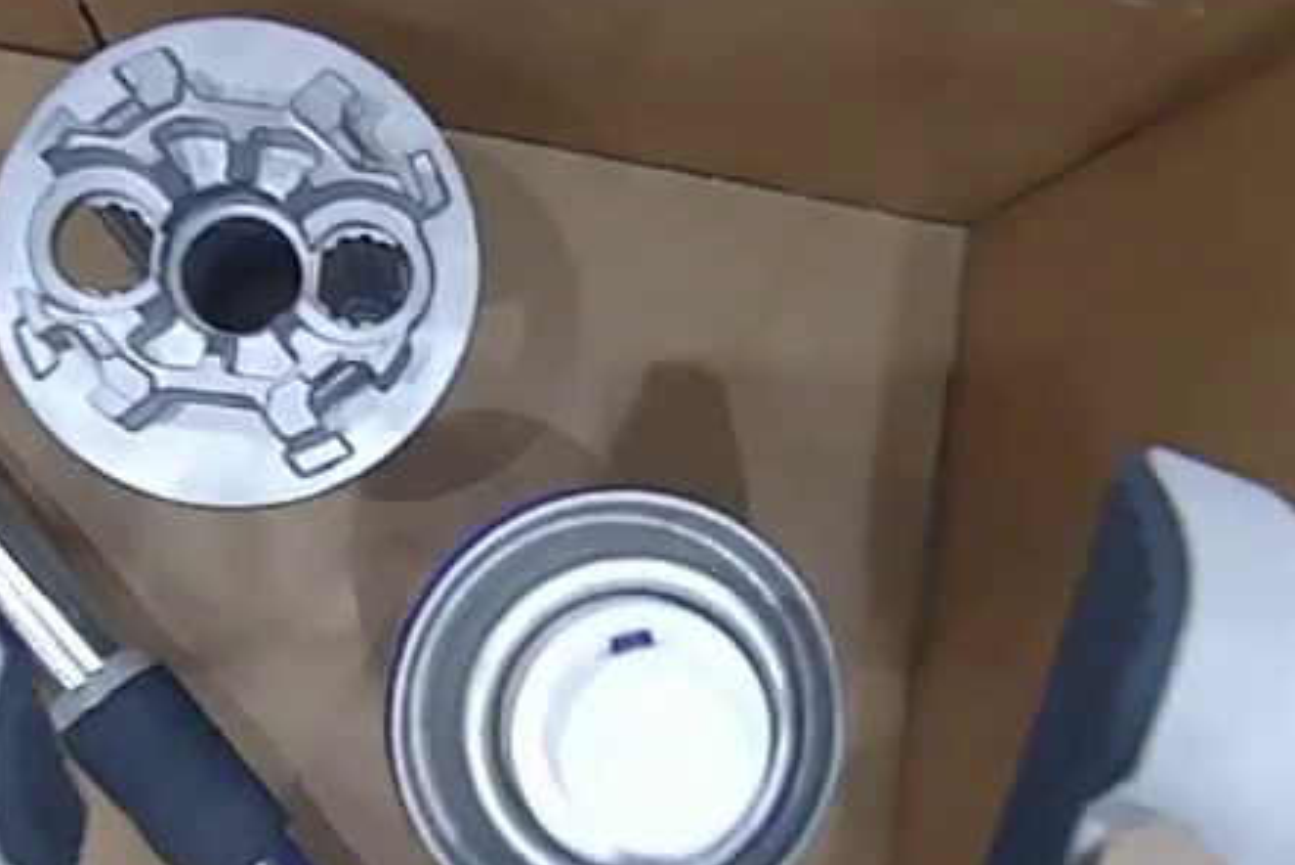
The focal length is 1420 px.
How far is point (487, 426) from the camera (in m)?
0.23
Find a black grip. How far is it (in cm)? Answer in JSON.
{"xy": [153, 752], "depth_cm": 20.5}
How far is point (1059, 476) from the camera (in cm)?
20.0
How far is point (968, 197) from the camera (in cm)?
22.6
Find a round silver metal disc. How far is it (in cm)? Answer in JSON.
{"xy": [232, 268], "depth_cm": 17.1}
